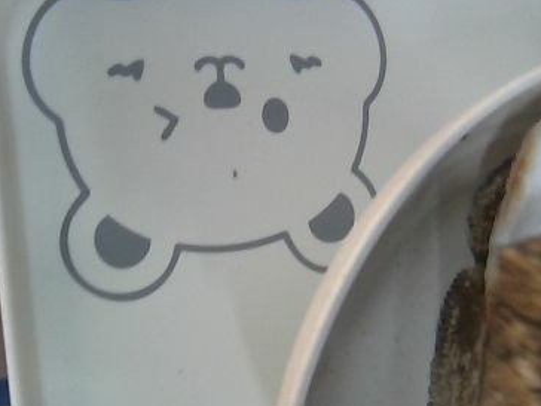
The camera sees the spot at pixel (122, 211) at a depth of 0.201 meters.
The depth at the spot at pixel (45, 268) is 0.193 meters.
In camera coordinates, the spot at pixel (473, 324) has a depth of 0.188 meters.
Along the camera's viewing axis, the spot at pixel (27, 12) is 0.192 meters out.
